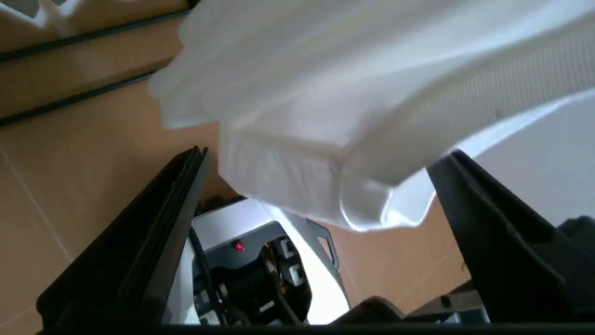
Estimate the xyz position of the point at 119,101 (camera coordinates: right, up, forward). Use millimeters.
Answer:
(-563, 212, 969)

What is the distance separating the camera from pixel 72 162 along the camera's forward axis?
0.915m

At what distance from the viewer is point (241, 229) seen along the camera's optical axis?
2.830 ft

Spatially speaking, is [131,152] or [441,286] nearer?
[131,152]

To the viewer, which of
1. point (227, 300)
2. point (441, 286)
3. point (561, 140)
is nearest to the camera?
point (227, 300)

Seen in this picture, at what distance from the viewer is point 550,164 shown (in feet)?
3.986

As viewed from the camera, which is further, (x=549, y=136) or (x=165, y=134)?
(x=549, y=136)

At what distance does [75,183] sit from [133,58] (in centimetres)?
43.6

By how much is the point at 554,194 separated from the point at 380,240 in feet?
2.387

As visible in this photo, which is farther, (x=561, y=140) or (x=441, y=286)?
(x=441, y=286)

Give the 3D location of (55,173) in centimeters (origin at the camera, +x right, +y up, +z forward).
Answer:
(-71.3, -1.6, 89.6)

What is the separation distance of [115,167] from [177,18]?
54.9cm

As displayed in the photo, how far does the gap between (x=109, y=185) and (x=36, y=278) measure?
12.58 inches

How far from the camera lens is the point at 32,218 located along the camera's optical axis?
34.31 inches

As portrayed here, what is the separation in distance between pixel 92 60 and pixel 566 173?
1750mm

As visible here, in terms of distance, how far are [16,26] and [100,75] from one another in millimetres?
236

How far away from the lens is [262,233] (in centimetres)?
89.1

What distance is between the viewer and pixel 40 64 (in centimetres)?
88.7

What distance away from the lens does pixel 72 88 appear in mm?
916

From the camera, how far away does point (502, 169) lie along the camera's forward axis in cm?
139.0

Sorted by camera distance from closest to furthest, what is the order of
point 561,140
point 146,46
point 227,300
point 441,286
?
point 227,300 → point 146,46 → point 561,140 → point 441,286

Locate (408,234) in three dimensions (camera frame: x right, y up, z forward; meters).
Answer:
(0.551, -0.320, 1.477)

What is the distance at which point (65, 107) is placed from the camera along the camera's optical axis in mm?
909
